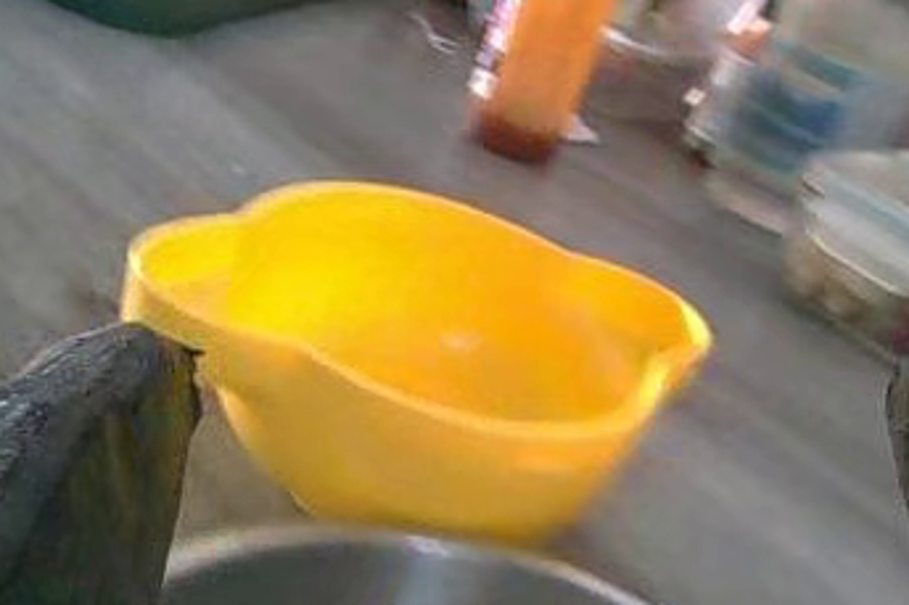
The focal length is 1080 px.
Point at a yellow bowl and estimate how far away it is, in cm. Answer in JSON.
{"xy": [437, 371], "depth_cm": 28.5}
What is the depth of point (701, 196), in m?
0.554
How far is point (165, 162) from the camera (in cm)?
39.4
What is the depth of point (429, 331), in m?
0.287
